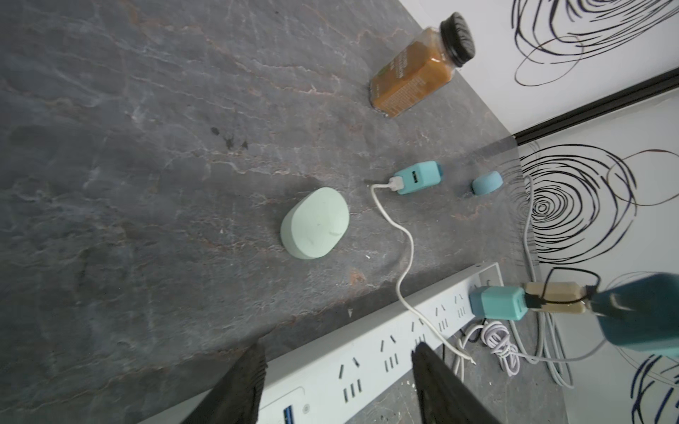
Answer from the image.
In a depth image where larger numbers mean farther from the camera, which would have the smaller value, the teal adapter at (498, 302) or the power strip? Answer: the power strip
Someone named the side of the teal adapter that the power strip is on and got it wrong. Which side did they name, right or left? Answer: right
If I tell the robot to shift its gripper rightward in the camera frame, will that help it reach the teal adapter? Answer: yes
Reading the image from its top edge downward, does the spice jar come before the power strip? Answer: yes
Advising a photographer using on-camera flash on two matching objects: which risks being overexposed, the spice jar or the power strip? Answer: the power strip
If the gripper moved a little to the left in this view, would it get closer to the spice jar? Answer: no
